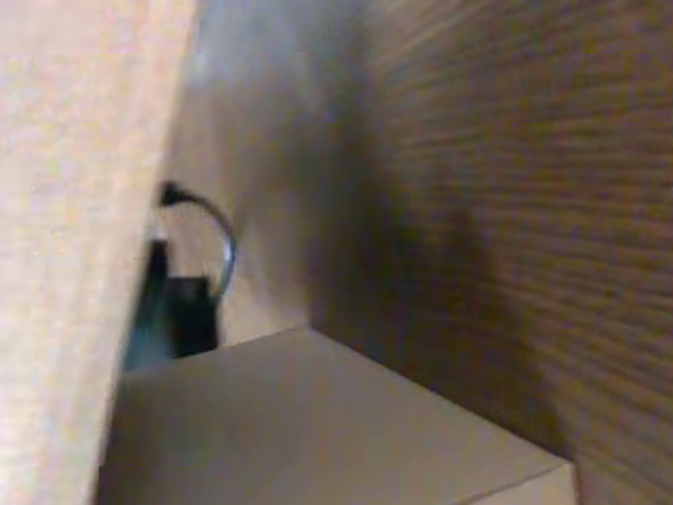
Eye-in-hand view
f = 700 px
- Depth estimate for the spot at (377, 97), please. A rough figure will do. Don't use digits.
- nineteen centimetres
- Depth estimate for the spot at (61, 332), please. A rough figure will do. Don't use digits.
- ten centimetres
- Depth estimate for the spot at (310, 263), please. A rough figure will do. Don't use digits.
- thirty centimetres
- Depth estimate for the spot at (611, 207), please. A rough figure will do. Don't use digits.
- eleven centimetres
